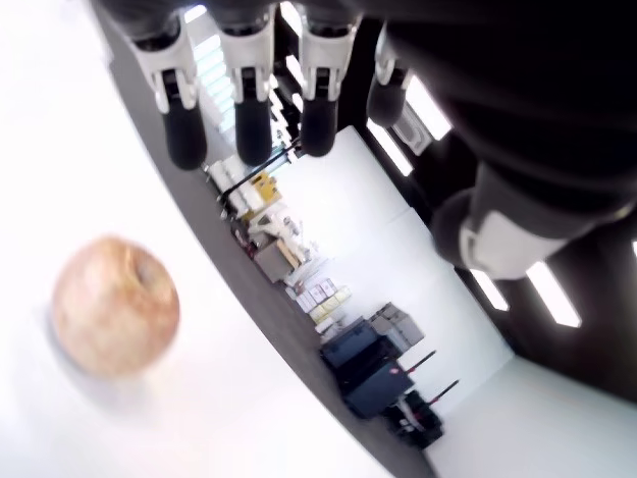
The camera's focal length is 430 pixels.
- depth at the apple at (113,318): 191 millimeters
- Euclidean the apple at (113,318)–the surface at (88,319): 15 millimeters
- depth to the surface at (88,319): 190 millimeters
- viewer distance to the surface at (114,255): 208 millimeters
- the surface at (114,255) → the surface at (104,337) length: 45 millimeters
